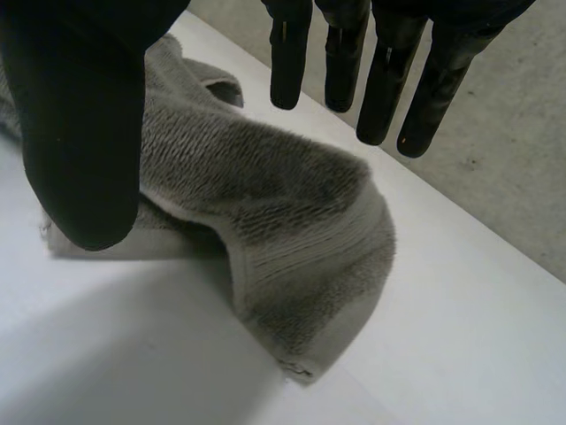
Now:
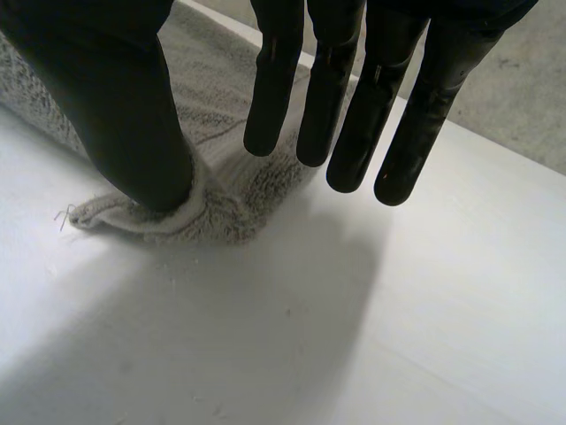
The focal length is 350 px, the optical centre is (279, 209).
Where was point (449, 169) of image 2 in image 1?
[532, 317]
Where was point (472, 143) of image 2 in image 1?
[554, 291]
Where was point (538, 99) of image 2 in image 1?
out of view
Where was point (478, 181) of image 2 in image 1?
[559, 337]
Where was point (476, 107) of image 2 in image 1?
[561, 254]
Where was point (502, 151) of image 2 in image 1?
out of view
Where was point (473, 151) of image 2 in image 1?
[555, 300]
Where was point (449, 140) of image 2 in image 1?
[531, 283]
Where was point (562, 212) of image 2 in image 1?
out of view
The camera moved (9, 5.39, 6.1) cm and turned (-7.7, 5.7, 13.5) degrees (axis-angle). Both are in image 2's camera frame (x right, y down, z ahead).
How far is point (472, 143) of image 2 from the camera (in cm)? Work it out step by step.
Match in image 1: (554, 291)
Lens distortion: small
Without the rotation = (554, 291) rotated by (7.7, -5.7, -13.5) degrees = (505, 182)
Disparity in y = 182 - 143 = 39 px
Pixels from centre = 182 - 209 = -27 px
Depth = (focal length * move down - pixels from centre * move ahead) / disparity = (350 * 5.39 - (-27) * 6.1) / 39 = (1886.5 - (-164.7)) / 39 = 2051.2 / 39 = 52.6 cm
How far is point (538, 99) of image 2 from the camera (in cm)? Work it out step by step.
Match in image 1: out of view, so can't triangulate
Estimated depth ~ 52.3 cm
